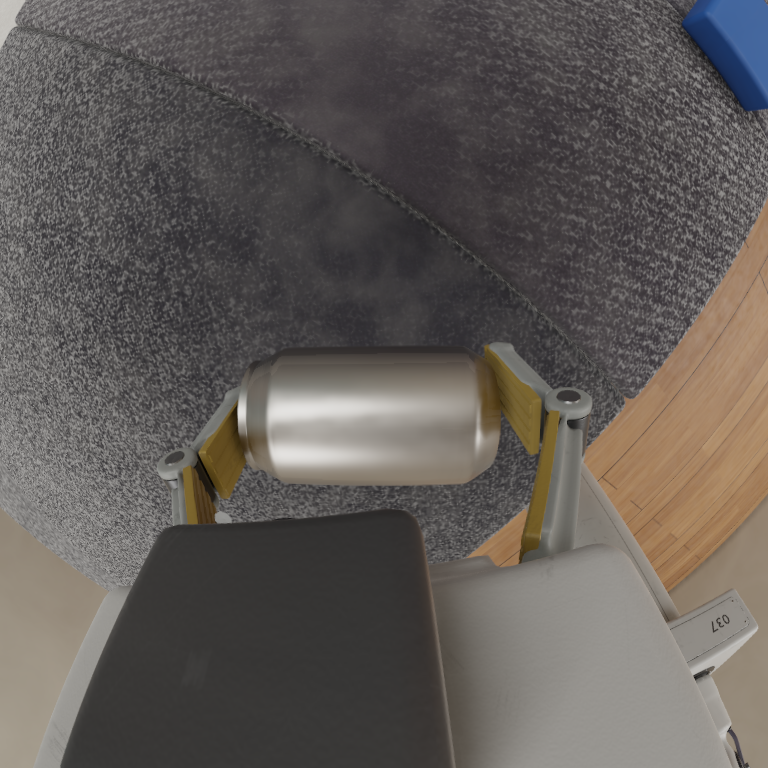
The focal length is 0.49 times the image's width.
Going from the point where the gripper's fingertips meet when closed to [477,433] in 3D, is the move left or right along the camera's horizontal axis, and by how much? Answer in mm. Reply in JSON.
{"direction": "right", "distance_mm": 44}

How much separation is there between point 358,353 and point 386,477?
0.178 feet

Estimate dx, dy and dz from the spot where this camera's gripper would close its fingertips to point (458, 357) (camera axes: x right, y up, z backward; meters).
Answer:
(0.039, 0.017, 0.017)

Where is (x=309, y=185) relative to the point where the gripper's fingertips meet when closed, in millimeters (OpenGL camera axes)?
(-54, 167, -98)

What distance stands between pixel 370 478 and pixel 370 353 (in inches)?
2.11

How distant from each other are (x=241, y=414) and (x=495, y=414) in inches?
4.19

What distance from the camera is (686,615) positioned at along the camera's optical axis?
0.29 m

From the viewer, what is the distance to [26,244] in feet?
0.88

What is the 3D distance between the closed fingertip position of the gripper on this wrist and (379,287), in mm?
161

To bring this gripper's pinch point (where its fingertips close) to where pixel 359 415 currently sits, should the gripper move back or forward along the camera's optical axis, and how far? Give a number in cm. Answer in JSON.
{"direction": "back", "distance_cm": 2.9}

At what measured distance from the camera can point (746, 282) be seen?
0.88 meters

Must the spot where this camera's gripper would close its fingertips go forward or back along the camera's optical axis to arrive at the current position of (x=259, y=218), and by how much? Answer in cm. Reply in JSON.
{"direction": "forward", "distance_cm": 10.8}

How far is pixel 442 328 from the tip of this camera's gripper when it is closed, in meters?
0.17

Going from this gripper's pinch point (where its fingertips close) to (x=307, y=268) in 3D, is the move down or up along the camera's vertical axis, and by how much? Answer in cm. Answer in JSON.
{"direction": "up", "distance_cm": 10.3}

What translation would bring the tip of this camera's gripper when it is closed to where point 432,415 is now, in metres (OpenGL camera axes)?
(0.026, -0.007, 0.029)

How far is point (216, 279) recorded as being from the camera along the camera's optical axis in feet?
0.99

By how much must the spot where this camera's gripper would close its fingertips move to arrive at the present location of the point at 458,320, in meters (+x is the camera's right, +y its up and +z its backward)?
(0.072, 0.061, -0.147)

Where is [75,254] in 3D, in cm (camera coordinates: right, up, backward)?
(-32.5, 13.7, -28.1)

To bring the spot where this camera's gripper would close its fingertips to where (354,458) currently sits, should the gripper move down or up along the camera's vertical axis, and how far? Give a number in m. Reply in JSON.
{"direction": "down", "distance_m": 0.024}

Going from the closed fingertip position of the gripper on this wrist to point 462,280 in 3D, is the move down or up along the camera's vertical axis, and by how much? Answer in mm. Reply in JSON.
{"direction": "up", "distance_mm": 94}
